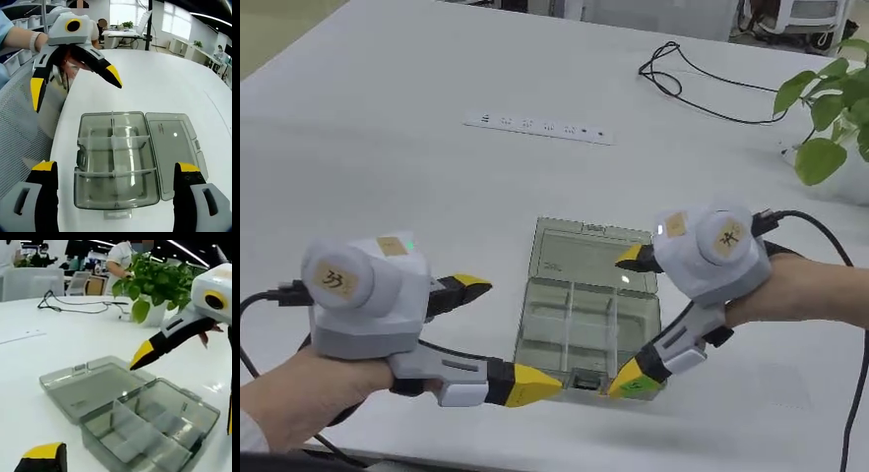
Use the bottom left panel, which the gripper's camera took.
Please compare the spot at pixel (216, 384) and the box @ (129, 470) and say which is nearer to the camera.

The box @ (129, 470).

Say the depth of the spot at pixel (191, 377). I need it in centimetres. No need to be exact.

39 centimetres.

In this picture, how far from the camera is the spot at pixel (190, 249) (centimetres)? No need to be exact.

432 centimetres.

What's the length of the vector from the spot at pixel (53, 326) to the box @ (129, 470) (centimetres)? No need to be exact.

53 centimetres.

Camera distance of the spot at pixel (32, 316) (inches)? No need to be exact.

25 inches.

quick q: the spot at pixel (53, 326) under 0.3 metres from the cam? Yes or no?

No.

